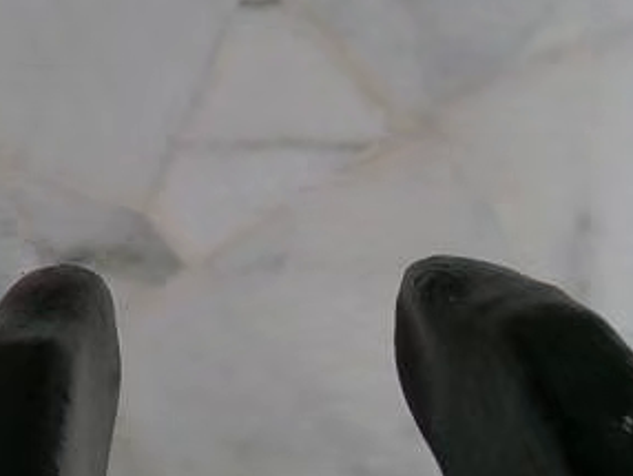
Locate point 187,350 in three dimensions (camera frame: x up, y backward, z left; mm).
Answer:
(-88, -690, 102)

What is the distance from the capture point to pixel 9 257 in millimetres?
719

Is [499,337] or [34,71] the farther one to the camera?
[34,71]

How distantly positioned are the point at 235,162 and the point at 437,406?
2.093 ft

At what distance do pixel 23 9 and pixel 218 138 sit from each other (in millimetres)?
232

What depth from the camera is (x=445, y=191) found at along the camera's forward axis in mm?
705

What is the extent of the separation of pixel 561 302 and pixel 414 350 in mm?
23

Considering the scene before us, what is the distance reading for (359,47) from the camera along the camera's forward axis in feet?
2.41

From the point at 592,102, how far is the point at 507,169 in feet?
0.27

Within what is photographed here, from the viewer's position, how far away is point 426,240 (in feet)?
2.29

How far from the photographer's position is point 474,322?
86 mm

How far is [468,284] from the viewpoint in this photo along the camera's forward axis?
0.09 m

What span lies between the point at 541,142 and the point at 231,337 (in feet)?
0.91

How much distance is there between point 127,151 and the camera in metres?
0.73

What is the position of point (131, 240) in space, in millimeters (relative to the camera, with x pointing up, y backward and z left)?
(-2, -713, 151)

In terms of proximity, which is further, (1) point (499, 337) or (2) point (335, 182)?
(2) point (335, 182)

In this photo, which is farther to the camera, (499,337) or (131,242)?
(131,242)

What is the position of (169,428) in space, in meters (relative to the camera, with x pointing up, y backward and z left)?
(-0.147, -0.679, 0.114)

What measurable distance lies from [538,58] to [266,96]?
212 millimetres

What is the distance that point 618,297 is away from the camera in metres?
0.69

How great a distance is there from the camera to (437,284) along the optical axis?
0.321 feet
